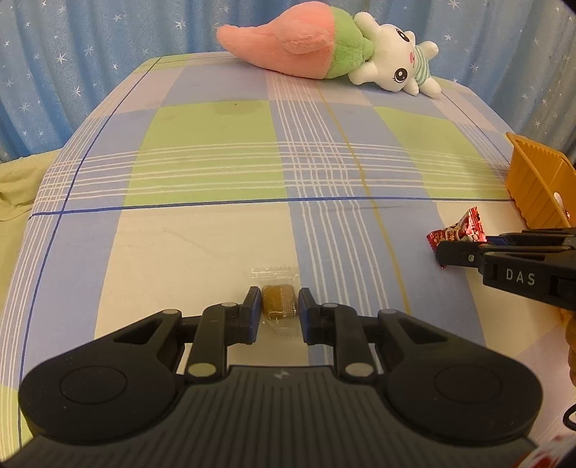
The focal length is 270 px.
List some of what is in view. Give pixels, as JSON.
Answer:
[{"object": "clear plastic wrapper", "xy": [279, 304]}, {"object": "ribbed orange plastic basket", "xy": [536, 180]}]

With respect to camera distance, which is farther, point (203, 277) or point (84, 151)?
point (84, 151)

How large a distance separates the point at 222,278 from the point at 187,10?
1.899ft

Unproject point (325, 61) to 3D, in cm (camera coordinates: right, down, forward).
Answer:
(6.1, -23.3, 32.0)

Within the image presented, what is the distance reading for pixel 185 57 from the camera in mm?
439

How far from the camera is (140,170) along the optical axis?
0.775ft

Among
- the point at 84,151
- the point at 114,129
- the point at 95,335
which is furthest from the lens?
the point at 114,129

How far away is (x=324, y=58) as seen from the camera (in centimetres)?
31.8

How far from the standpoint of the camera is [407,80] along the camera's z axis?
1.198 ft

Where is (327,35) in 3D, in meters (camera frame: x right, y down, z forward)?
(0.061, -0.258, 0.290)

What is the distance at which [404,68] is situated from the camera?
34.0 cm

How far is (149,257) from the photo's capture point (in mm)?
185

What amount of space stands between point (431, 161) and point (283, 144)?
6.91 inches

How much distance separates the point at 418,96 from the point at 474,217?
0.329 m

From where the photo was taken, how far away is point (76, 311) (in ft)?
0.496

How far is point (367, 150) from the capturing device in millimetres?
275

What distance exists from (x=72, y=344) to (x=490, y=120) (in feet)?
2.327

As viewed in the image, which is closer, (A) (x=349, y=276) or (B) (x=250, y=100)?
(A) (x=349, y=276)
